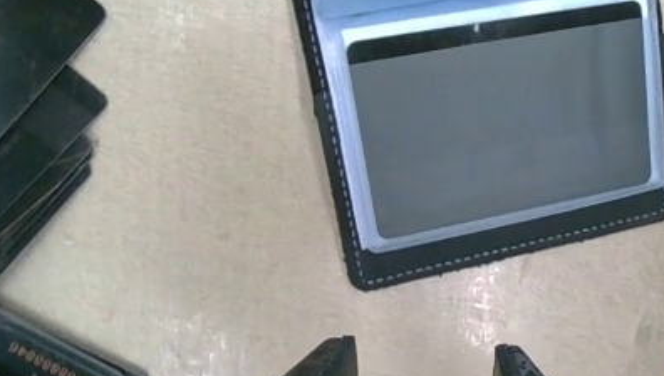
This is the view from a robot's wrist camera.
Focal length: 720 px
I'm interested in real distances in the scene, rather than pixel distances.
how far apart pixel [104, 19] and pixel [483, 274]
Around 4.9 inches.

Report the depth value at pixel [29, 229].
Roughly 7.6 inches from the viewpoint.

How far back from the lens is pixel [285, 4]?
I'd say 7.8 inches.

